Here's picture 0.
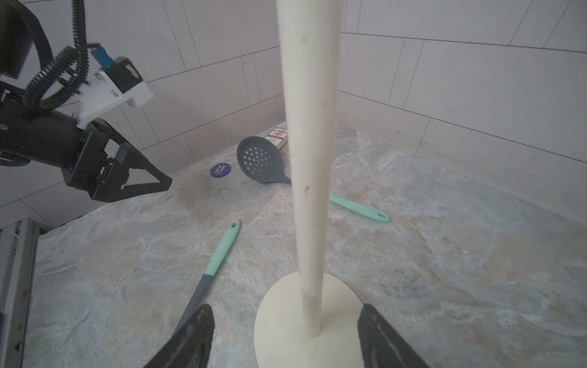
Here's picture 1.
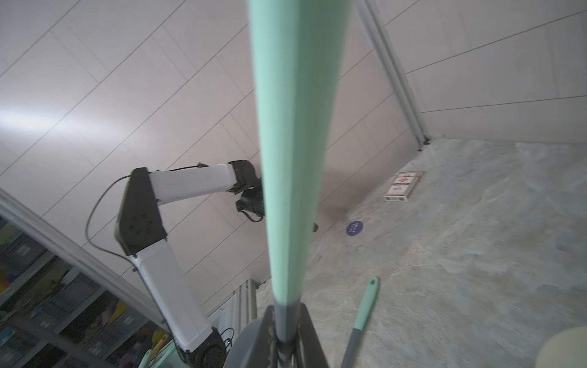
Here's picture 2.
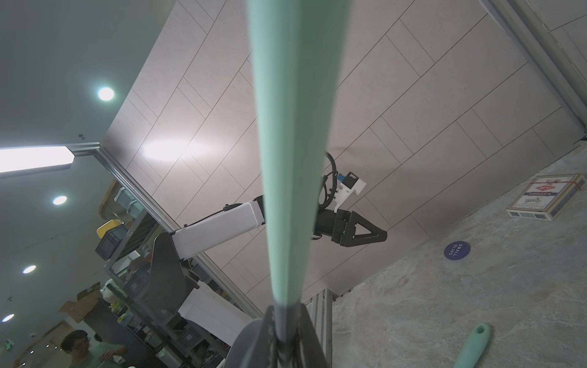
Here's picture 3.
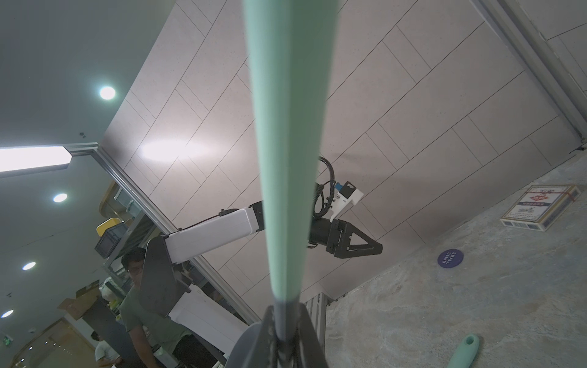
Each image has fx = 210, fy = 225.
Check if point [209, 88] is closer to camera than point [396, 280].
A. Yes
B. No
B.

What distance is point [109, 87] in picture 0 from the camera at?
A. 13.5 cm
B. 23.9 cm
B.

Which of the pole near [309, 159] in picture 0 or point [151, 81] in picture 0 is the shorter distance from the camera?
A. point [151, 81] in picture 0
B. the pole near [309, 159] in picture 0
B.

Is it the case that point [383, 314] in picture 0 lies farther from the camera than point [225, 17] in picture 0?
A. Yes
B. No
B.

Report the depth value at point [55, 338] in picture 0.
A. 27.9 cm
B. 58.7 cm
A.

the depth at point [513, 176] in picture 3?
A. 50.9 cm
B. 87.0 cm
A.

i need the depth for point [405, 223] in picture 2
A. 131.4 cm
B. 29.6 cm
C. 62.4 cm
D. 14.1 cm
C.

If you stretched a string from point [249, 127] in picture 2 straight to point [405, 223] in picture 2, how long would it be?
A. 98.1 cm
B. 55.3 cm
B.

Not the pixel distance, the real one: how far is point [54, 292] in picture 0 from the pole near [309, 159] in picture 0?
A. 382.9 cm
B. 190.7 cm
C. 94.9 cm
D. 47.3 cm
D.

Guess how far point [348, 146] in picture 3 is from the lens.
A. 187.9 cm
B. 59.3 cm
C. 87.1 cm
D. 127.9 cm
B.

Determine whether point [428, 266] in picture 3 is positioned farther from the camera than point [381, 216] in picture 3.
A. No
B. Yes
A.

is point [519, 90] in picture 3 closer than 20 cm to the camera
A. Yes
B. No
B.

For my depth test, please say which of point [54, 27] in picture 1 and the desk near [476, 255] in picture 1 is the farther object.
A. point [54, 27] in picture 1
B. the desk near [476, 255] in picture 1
A.

